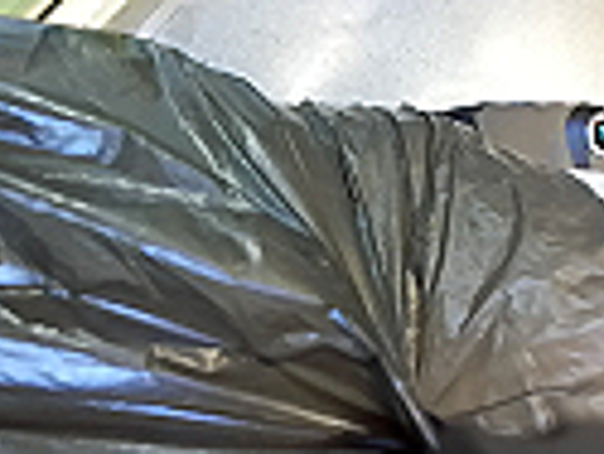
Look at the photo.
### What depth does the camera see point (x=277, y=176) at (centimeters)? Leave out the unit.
13.5

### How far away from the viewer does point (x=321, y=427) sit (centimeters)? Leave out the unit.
11.5

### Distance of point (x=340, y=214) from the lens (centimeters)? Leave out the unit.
13.3

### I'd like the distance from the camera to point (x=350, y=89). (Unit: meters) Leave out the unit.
0.849

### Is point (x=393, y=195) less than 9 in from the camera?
Yes.

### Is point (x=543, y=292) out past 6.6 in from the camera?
No.

